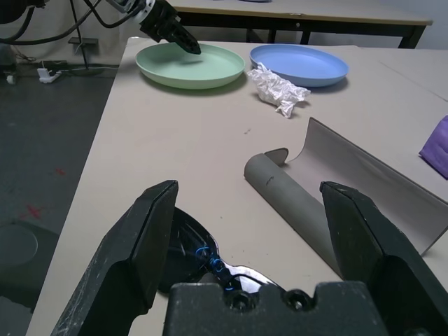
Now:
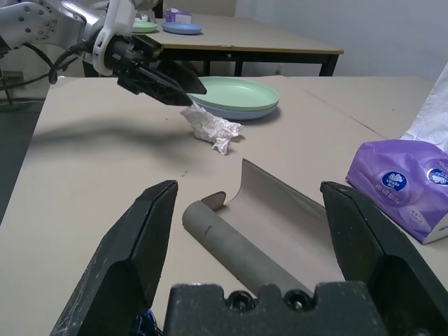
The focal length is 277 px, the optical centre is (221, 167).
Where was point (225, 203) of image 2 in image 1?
[286, 161]
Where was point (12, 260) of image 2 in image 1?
[96, 184]
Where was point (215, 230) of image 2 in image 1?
[277, 182]
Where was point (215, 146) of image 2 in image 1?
[280, 109]
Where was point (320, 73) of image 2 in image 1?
[400, 45]
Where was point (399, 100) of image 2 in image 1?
out of view
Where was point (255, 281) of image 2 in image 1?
[311, 232]
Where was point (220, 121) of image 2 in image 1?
[286, 84]
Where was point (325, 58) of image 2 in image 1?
[408, 30]
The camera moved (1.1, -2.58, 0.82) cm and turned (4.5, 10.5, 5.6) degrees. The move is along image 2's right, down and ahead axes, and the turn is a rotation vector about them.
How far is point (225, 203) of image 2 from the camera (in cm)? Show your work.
Match in image 1: (286, 161)
Lens distortion: small
Without the rotation = (286, 161) rotated by (-4.5, -10.5, -5.6) degrees = (234, 179)
Parallax in y = 179 − 203 = -24 px
Pixels from centre = 179 − 167 = 12 px
Depth = (focal length × move down − pixels from centre × move ahead) / parallax = (277 × (-2.58) − 12 × 0.82) / (-24) = (-714.66 − 9.84) / (-24) = -724.5 / (-24) = 30.2 cm
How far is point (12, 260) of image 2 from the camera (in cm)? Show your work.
Match in image 1: (96, 184)
Lens distortion: small
Without the rotation = (96, 184) rotated by (-4.5, -10.5, -5.6) degrees = (31, 225)
Parallax in y = 225 − 260 = -35 px
Pixels from centre = 225 − 167 = 58 px
Depth = (focal length × move down − pixels from centre × move ahead) / parallax = (277 × (-2.58) − 58 × 0.82) / (-35) = (-714.66 − 47.56) / (-35) = -762.22 / (-35) = 21.8 cm
